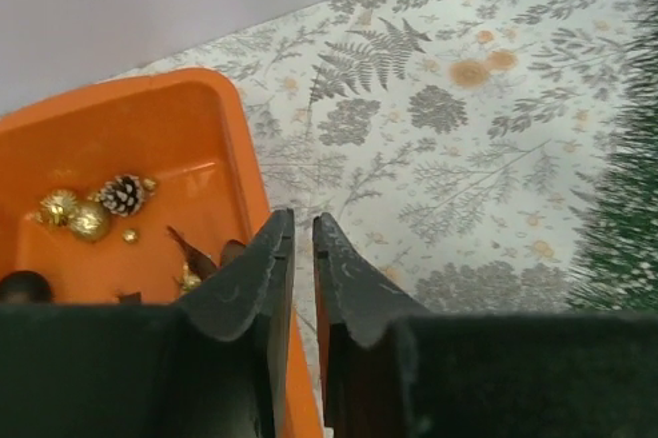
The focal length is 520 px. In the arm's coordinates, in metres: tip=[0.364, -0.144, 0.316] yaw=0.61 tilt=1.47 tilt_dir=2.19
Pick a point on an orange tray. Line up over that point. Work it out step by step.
Orange tray: at (171, 128)
Going straight down, the gripper lands at: (358, 400)
Offset right in the image ~ -0.161 m
Offset up in the image ~ 0.226 m
Image right, in the arm's axes = (cos(yaw), sin(yaw)) = (cos(0.61), sin(0.61)) = (0.820, 0.573)
Image up, in the arm's axes = (-sin(yaw), cos(yaw)) = (-0.573, 0.820)
Move = offset right * image right + offset up * image up = -0.161 * (0.820, 0.573) + 0.226 * (-0.573, 0.820) = (-0.262, 0.093) m
Goal = tip + move = (0.364, -0.144) + (-0.262, 0.093) = (0.102, -0.051) m
Length of the move = sqrt((-0.262)**2 + 0.093**2) = 0.278 m
Lined up to begin with (within 0.02 m)? 0.278 >= 0.02, so no
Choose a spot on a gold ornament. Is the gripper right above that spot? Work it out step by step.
Gold ornament: at (88, 222)
Going straight down, the gripper lands at: (358, 400)
Offset right in the image ~ -0.240 m
Offset up in the image ~ 0.148 m
Image right, in the arm's axes = (cos(yaw), sin(yaw)) = (cos(0.61), sin(0.61)) = (0.820, 0.573)
Image up, in the arm's axes = (-sin(yaw), cos(yaw)) = (-0.573, 0.820)
Move = offset right * image right + offset up * image up = -0.240 * (0.820, 0.573) + 0.148 * (-0.573, 0.820) = (-0.282, -0.016) m
Goal = tip + move = (0.364, -0.144) + (-0.282, -0.016) = (0.082, -0.160) m
Length of the move = sqrt((-0.282)**2 + (-0.016)**2) = 0.282 m
Lined up (within 0.02 m)? 0.282 >= 0.02, so no
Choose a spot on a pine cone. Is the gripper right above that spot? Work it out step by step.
Pine cone: at (122, 195)
Going straight down, the gripper lands at: (358, 400)
Offset right in the image ~ -0.210 m
Offset up in the image ~ 0.171 m
Image right, in the arm's axes = (cos(yaw), sin(yaw)) = (cos(0.61), sin(0.61)) = (0.820, 0.573)
Image up, in the arm's axes = (-sin(yaw), cos(yaw)) = (-0.573, 0.820)
Move = offset right * image right + offset up * image up = -0.210 * (0.820, 0.573) + 0.171 * (-0.573, 0.820) = (-0.270, 0.020) m
Goal = tip + move = (0.364, -0.144) + (-0.270, 0.020) = (0.094, -0.124) m
Length of the move = sqrt((-0.270)**2 + 0.020**2) = 0.271 m
Lined up (within 0.02 m)? 0.271 >= 0.02, so no
